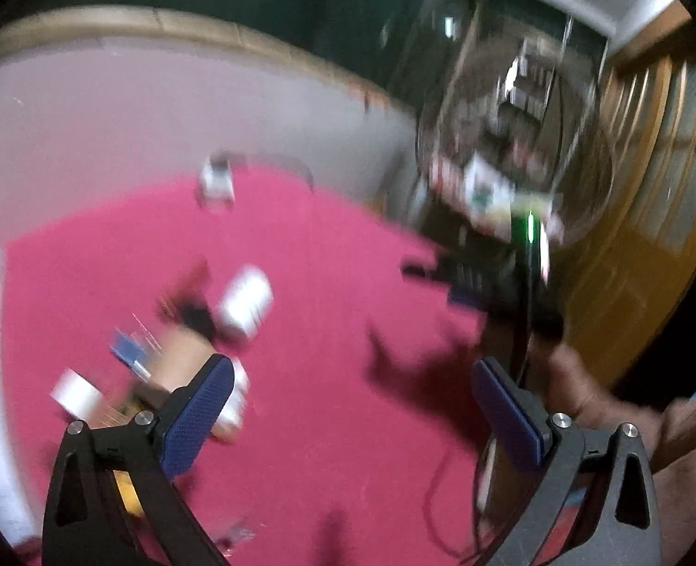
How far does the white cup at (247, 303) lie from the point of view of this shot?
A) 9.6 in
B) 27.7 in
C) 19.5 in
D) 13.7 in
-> A) 9.6 in
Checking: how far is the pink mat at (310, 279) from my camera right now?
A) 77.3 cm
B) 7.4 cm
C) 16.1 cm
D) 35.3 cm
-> D) 35.3 cm
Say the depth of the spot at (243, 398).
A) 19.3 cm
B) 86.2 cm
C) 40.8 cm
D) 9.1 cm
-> A) 19.3 cm
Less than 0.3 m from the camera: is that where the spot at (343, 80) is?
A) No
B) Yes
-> A) No
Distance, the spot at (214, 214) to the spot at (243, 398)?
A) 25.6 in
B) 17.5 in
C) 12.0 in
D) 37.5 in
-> C) 12.0 in
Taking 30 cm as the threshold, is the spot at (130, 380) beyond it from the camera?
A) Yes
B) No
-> B) No
